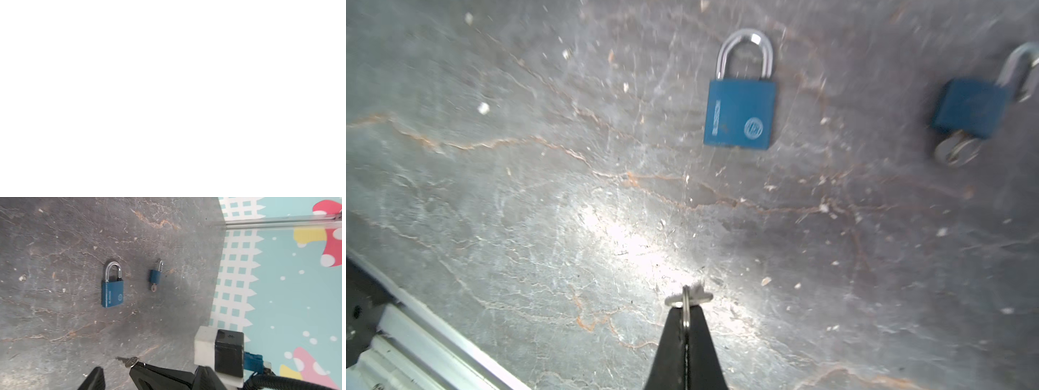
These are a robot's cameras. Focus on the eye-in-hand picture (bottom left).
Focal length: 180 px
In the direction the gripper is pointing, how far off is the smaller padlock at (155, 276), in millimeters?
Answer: 268 mm more.
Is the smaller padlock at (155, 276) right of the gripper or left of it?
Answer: Right for the smaller padlock at (155, 276).
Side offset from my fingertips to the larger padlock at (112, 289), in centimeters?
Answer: 5.5 cm left, roughly.
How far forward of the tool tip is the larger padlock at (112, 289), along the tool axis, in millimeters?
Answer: 168 mm more.
